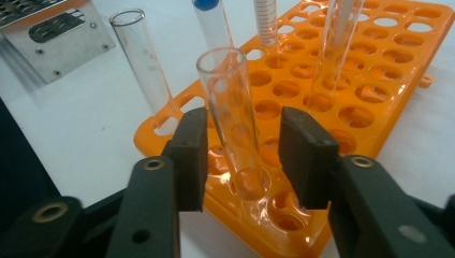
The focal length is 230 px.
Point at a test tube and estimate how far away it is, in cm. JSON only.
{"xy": [328, 72], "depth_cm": 13.1}
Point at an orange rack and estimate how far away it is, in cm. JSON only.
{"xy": [404, 27], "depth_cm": 18.2}
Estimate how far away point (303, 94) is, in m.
0.150
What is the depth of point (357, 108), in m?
0.136
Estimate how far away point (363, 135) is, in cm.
12.2
